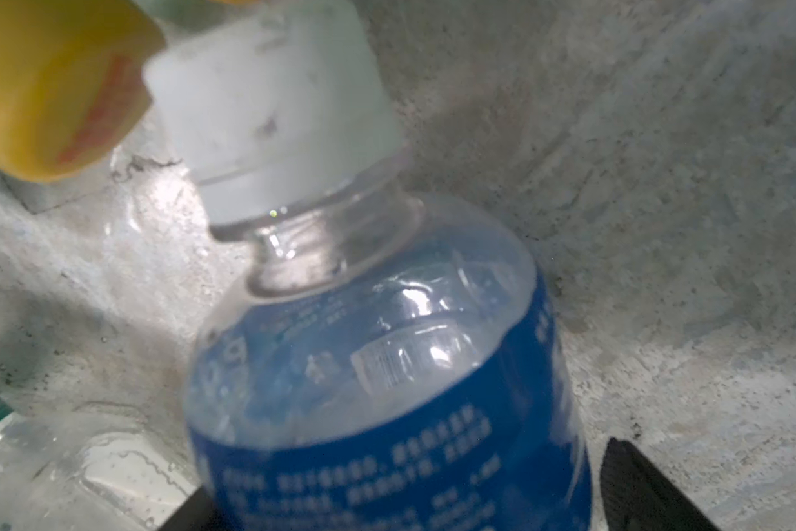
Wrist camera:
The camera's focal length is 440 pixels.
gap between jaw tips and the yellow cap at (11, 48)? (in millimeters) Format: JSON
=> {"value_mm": 95}
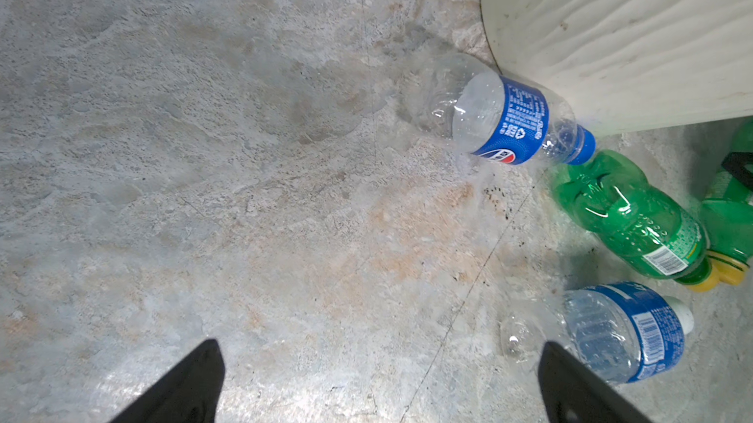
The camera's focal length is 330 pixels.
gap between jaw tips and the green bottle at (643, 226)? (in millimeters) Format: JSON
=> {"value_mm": 258}
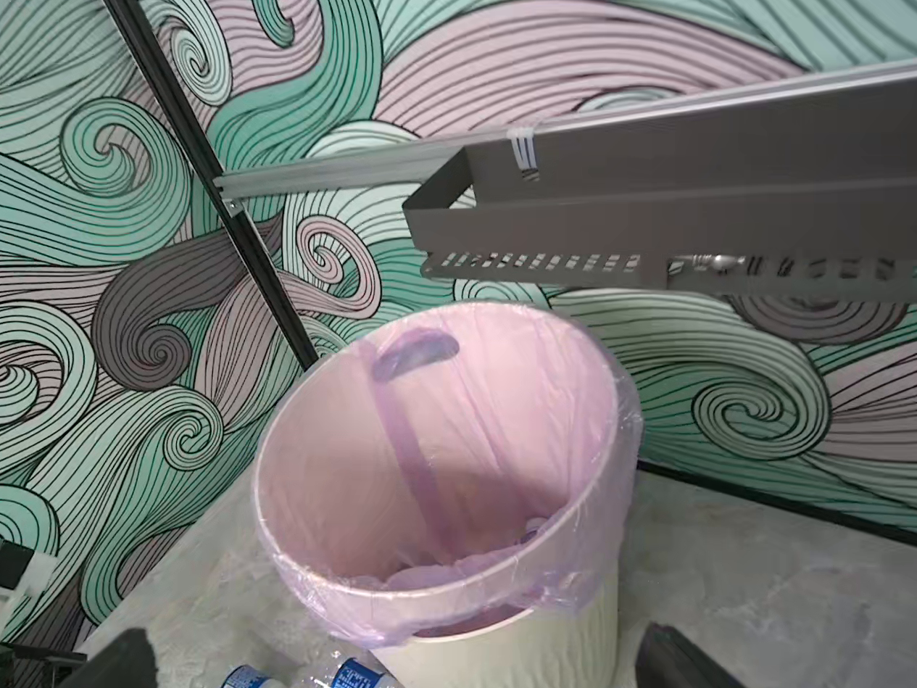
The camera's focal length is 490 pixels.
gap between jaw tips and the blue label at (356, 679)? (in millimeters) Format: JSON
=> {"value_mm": 447}
